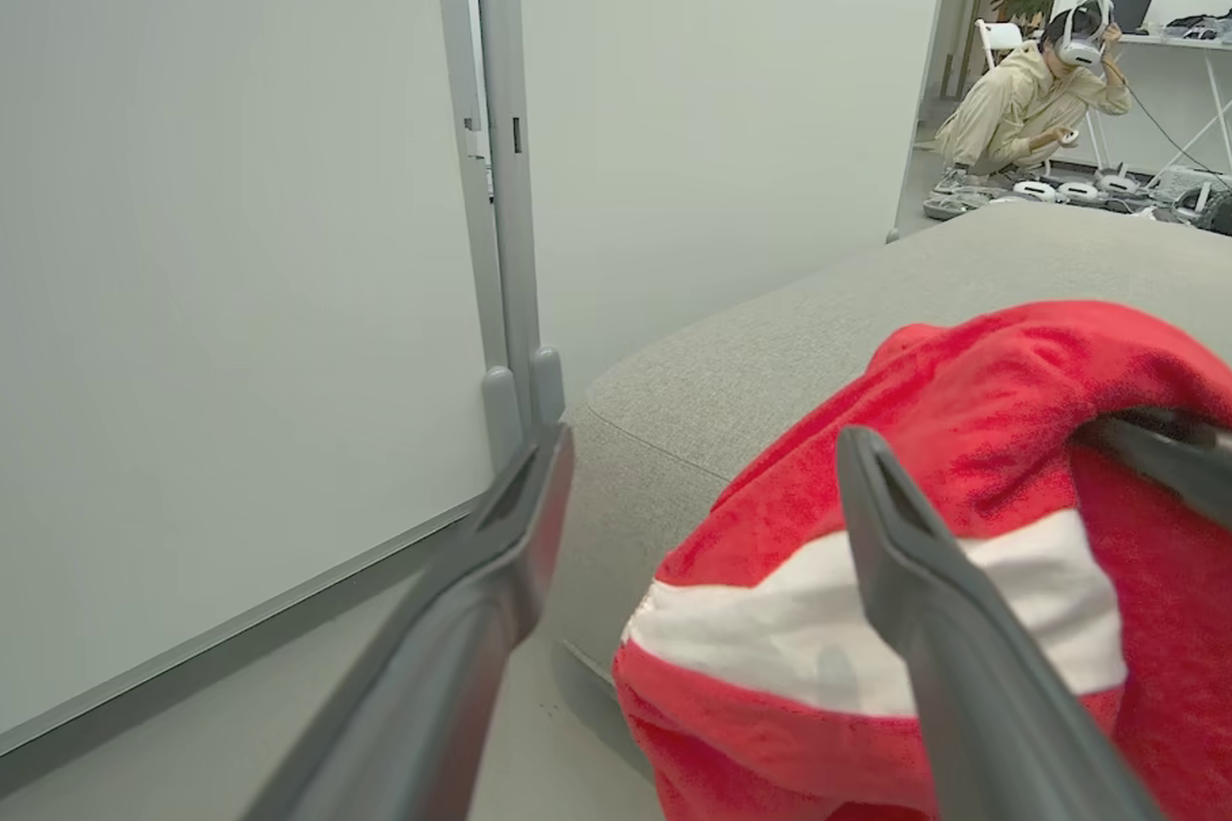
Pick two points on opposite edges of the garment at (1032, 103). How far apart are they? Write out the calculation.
Real span ≈ 64.6 cm
Endpoints: (945, 156), (1088, 70)
Apparent span = sqrt((1088 - 945)^2 + (156 - 70)^2) = 167 px
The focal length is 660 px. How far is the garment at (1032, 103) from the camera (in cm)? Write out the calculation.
Distance = focal length * real span / apparent span = 660 * 64.6 / 167 = 255.3 cm
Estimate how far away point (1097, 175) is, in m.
2.60
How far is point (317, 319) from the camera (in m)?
0.62
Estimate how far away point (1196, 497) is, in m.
0.13
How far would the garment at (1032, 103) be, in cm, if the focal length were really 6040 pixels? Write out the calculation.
Distance = focal length * real span / apparent span = 6040 * 64.6 / 167 = 2336.4 cm
